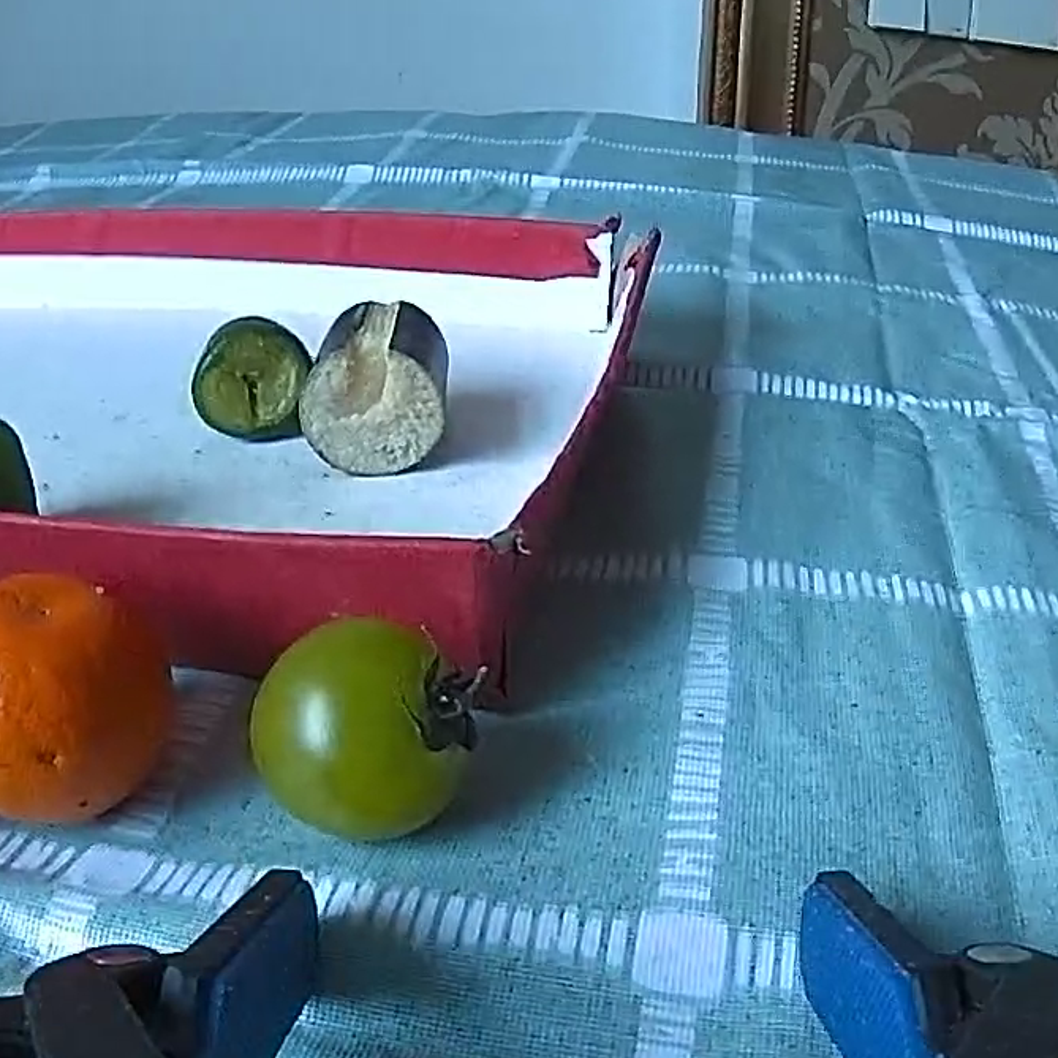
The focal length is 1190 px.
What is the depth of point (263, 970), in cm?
11.6
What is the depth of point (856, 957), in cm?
11.3
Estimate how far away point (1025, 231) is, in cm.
50.1
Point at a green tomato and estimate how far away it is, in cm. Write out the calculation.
Pixel: (356, 726)
Endpoints: (258, 691), (466, 764)
Size in the image = sqrt((466 - 258)**2 + (764 - 691)**2) = 220 px
Real size ~ 3.4 cm
Depth = focal length * real size / size in the image = 1190 * 3.4 / 220 = 18.4 cm
